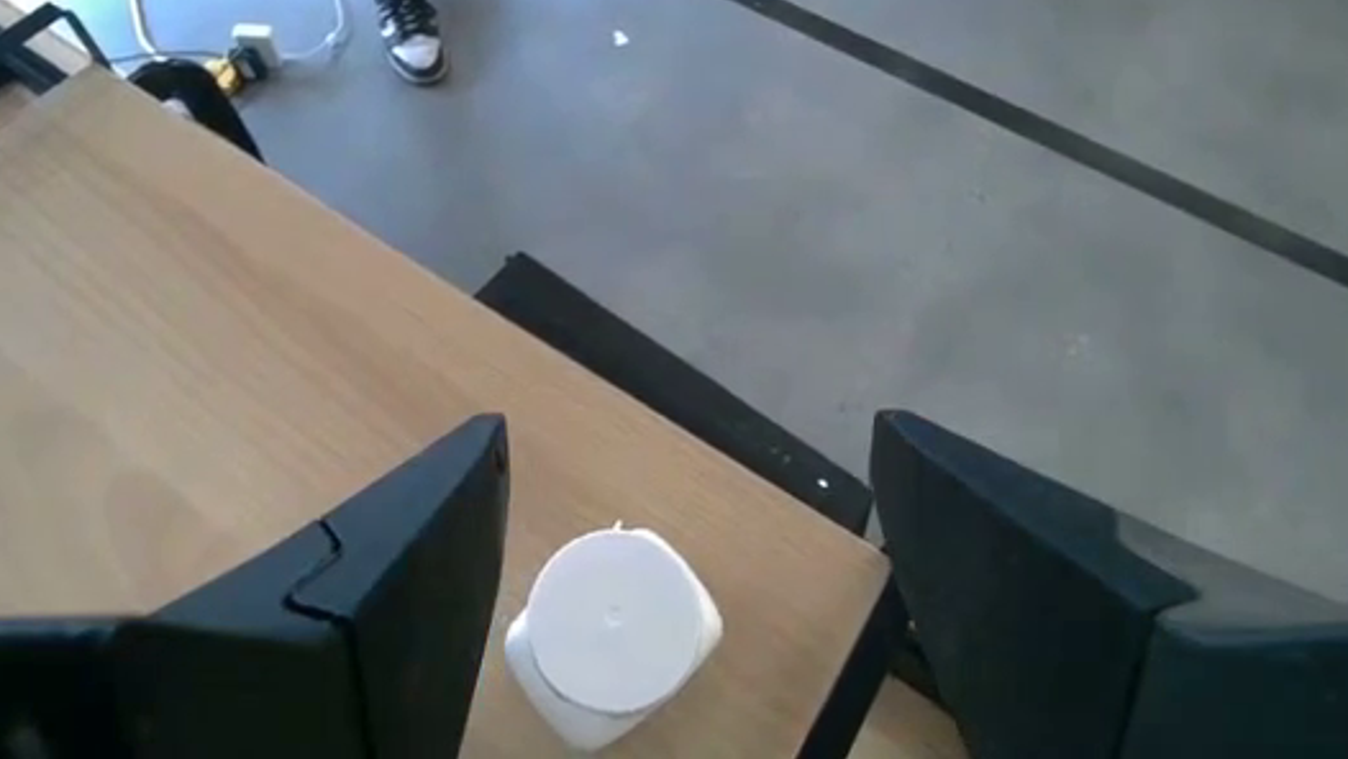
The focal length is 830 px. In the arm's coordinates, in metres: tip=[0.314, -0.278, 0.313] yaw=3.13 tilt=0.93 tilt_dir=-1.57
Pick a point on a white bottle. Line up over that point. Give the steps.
White bottle: at (616, 632)
Where the gripper would land: (675, 602)
Gap right in the image ~ -0.013 m
Gap up in the image ~ -0.006 m
Image right, in the arm's axes = (cos(yaw), sin(yaw)) = (cos(3.13), sin(3.13)) = (-1.000, 0.012)
Image up, in the arm's axes = (-sin(yaw), cos(yaw)) = (-0.012, -1.000)
Move = gap right * image right + gap up * image up = -0.013 * (-1.000, 0.012) + (-0.006) * (-0.012, -1.000) = (0.013, 0.006) m
Target = tip + move = (0.314, -0.278) + (0.013, 0.006) = (0.327, -0.272) m
Distance to move = sqrt(0.013**2 + 0.006**2) = 0.014 m
Lined up before moving (within 0.02 m)? 0.014 < 0.02, so yes
